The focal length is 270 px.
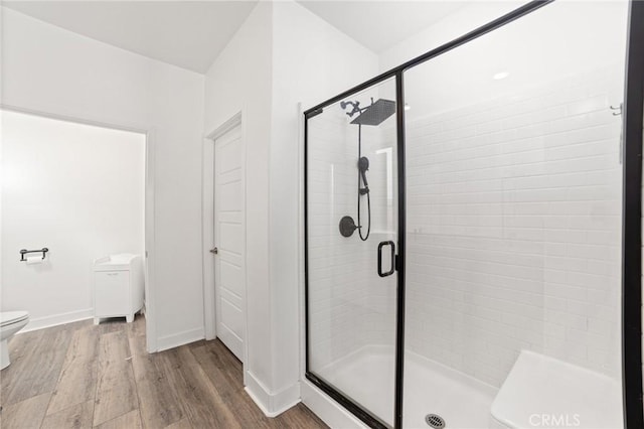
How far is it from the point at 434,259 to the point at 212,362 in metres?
2.01

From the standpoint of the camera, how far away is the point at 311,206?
1.84m

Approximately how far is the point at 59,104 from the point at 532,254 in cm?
347

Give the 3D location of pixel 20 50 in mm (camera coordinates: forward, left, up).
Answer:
(1930, 2180, 1183)

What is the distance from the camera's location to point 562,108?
1441 millimetres

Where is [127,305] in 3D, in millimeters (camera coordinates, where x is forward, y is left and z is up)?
(3092, 2257, -1056)

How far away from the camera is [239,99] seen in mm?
2064

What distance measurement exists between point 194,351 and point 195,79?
264 cm

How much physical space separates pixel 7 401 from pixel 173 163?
200 centimetres

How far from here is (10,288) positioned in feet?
9.25

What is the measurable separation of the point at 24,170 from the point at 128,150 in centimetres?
100

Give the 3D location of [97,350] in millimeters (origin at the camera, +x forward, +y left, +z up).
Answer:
(2445, 2062, -1250)

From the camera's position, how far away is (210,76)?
102 inches

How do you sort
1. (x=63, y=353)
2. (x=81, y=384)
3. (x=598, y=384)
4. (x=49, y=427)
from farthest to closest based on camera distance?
(x=63, y=353) > (x=81, y=384) > (x=49, y=427) > (x=598, y=384)

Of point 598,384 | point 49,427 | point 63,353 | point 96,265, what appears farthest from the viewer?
point 96,265

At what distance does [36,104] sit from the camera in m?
1.98

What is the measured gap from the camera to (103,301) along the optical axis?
9.94ft

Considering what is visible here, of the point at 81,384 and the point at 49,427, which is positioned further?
the point at 81,384

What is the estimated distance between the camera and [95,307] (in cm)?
300

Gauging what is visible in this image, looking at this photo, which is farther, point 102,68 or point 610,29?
point 102,68

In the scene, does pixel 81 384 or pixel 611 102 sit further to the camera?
pixel 81 384

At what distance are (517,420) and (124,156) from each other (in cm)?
450

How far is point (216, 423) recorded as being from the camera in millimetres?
1585
